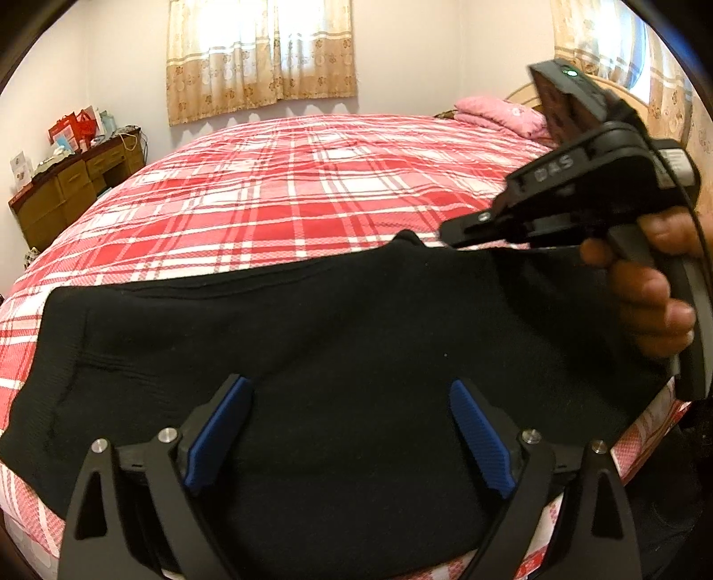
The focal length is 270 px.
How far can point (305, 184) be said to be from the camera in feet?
0.892

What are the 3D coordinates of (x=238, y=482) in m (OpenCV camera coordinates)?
(-0.037, 0.059, 0.072)

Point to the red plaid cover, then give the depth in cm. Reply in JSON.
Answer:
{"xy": [312, 188], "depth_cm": 26.4}

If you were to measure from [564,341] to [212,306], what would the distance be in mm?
183

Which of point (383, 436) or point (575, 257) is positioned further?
point (575, 257)

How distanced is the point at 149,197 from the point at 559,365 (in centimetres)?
42.4

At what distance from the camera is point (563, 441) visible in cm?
7.8

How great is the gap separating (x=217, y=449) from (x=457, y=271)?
0.137 metres

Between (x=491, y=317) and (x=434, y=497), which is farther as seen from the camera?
(x=491, y=317)

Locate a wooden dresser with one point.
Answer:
(67, 188)

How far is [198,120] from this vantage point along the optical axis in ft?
4.875

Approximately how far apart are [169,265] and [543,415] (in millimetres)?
231

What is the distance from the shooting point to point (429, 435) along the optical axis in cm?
8.8

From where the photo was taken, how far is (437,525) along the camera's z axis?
63 millimetres

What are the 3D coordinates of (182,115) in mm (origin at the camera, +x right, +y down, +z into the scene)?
(-1230, -1399, 1374)

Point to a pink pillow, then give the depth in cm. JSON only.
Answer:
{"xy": [499, 112], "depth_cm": 92.7}

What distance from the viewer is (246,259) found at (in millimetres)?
166

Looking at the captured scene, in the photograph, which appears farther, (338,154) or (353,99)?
(353,99)

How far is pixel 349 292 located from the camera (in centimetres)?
13.0

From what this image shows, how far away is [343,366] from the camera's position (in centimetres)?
10.5
